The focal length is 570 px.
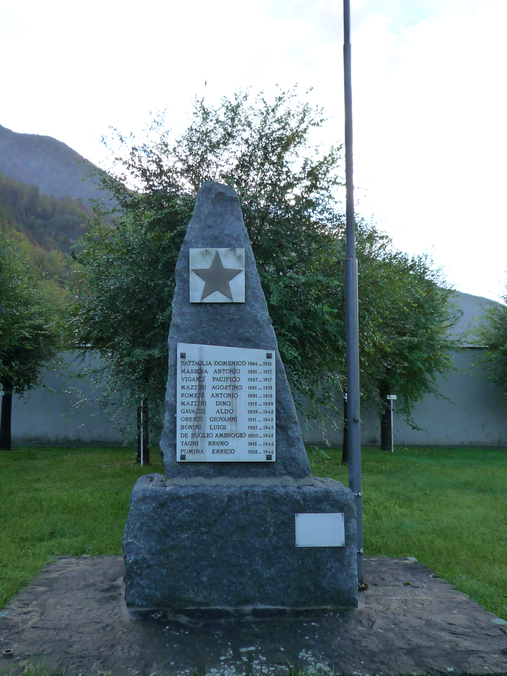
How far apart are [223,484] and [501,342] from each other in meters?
17.0

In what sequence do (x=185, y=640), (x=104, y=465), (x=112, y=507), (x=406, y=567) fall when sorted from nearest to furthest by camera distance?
(x=185, y=640) → (x=406, y=567) → (x=112, y=507) → (x=104, y=465)

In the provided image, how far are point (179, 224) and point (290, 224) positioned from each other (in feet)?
5.59

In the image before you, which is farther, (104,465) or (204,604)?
(104,465)

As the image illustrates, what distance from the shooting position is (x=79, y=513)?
7816 mm

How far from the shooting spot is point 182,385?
415cm

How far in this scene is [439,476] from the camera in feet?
39.3

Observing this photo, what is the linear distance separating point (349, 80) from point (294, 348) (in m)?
4.14

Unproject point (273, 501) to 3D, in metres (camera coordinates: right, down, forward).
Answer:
(0.13, 1.11, 3.84)

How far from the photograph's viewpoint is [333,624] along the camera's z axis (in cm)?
369

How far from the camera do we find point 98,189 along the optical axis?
10.3 meters

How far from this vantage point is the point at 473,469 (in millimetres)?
13178

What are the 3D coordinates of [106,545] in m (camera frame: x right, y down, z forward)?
(-1.57, 2.21, 5.94)

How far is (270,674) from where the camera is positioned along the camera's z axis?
3.05 meters

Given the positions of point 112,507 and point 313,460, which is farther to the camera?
point 313,460

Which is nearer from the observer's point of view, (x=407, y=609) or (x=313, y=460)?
(x=407, y=609)

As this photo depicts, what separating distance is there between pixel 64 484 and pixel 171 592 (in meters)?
7.37

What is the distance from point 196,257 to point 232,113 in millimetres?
5612

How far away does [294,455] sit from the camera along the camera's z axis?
4.18m

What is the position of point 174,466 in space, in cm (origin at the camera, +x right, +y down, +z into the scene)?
(-56, 92, 404)

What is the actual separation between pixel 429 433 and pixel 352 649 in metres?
17.2

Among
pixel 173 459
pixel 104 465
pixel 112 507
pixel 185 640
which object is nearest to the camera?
pixel 185 640

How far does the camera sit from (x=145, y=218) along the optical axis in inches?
349
